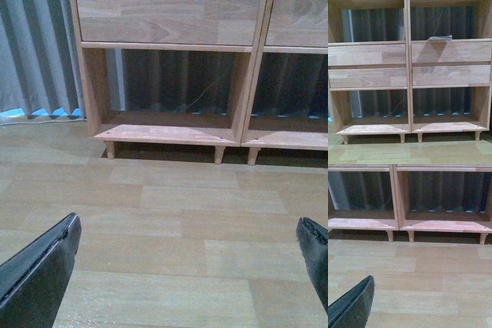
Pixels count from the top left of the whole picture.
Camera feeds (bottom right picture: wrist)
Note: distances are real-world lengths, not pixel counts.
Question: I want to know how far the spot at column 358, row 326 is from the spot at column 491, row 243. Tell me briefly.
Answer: 112.0 centimeters or so.

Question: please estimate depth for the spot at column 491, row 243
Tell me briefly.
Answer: About 106.2 centimeters.

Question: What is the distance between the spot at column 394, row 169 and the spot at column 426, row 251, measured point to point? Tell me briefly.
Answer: It comes to 48.5 centimeters.

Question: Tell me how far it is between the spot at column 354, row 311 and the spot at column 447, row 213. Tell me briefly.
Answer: Straight line: 125.1 centimeters.

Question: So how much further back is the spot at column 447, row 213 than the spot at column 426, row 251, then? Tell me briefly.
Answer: Just about 22.6 centimeters.

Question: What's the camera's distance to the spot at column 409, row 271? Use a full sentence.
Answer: The camera is 91.0 centimeters from the spot at column 409, row 271.

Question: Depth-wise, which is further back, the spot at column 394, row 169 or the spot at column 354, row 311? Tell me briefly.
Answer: The spot at column 394, row 169 is further away.

